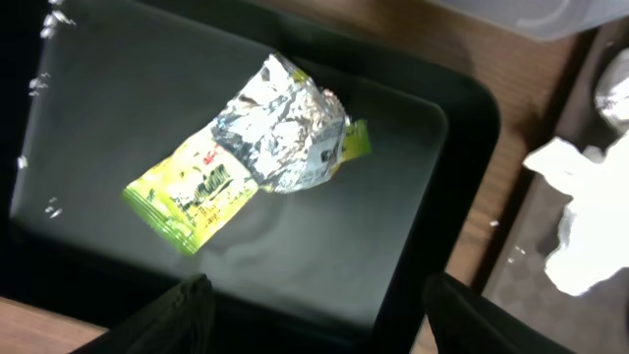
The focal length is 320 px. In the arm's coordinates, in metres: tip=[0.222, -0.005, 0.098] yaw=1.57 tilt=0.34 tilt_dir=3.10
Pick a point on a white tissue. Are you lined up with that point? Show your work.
White tissue: pixel (591, 256)
Going straight down, the gripper lands at: (313, 212)
Gap right in the image ≈ 0.163 m
Gap up in the image ≈ -0.021 m
Image right, in the arm's axes = (cos(yaw), sin(yaw)) = (cos(1.57), sin(1.57)) = (0.001, 1.000)
Image up, in the arm's axes = (-sin(yaw), cos(yaw)) = (-1.000, 0.001)
Move = gap right × image right + gap up × image up = 0.163 × (0.001, 1.000) + (-0.021) × (-1.000, 0.001) = (0.021, 0.163) m
Target = tip + move = (0.222, -0.005) + (0.021, 0.163) = (0.243, 0.158) m
Distance to move = √(0.021² + 0.163²) = 0.164 m
Lined up (within 0.02 m)? 0.164 ≥ 0.02, so no
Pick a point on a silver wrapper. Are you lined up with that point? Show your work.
Silver wrapper: pixel (278, 127)
Going straight down, the gripper lands at: (313, 212)
Gap right in the image ≈ -0.019 m
Gap up in the image ≈ 0.052 m
Image right, in the arm's axes = (cos(yaw), sin(yaw)) = (cos(1.57), sin(1.57)) = (0.001, 1.000)
Image up, in the arm's axes = (-sin(yaw), cos(yaw)) = (-1.000, 0.001)
Move = gap right × image right + gap up × image up = -0.019 × (0.001, 1.000) + 0.052 × (-1.000, 0.001) = (-0.052, -0.019) m
Target = tip + move = (0.222, -0.005) + (-0.052, -0.019) = (0.170, -0.024) m
Distance to move = √((-0.052)² + (-0.019)²) = 0.055 m
Lined up (within 0.02 m)? 0.055 ≥ 0.02, so no
